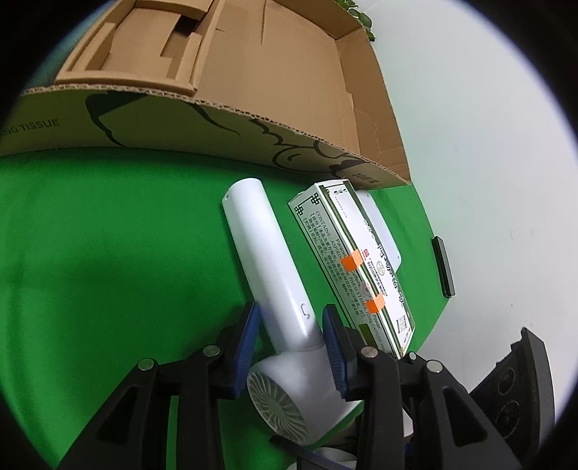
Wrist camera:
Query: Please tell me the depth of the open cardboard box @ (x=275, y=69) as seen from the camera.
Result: 8.1 in
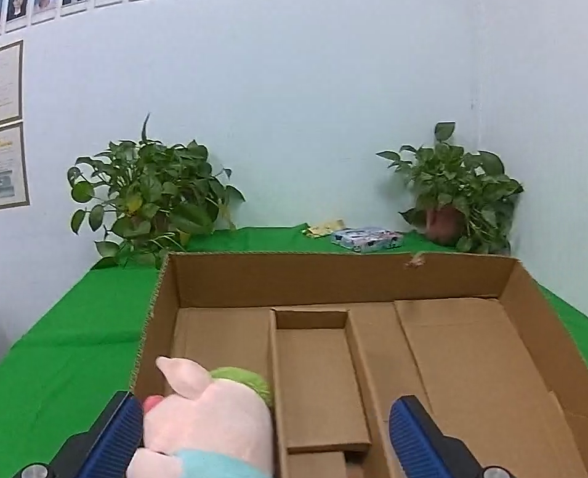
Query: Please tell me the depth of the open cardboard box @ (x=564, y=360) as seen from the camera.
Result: 13.9 in
